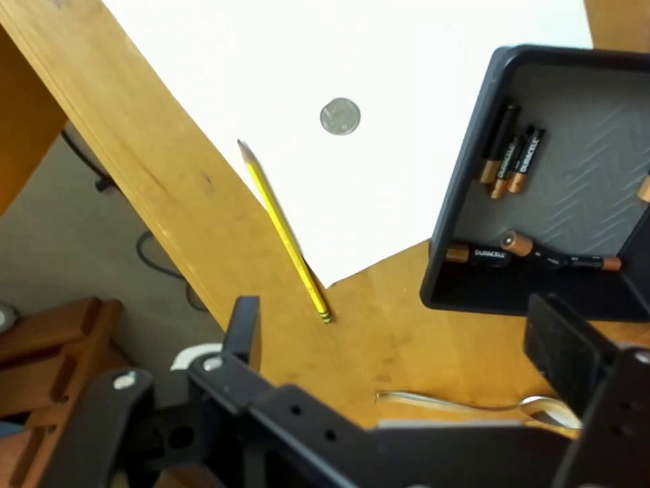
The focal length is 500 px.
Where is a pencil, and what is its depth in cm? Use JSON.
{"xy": [288, 234], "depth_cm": 35.7}
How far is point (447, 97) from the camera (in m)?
0.296
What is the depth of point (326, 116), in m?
0.302
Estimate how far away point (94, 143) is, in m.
0.316
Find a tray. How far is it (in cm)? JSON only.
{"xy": [477, 289], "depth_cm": 34.8}
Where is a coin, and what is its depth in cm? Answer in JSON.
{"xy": [340, 117], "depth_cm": 30.3}
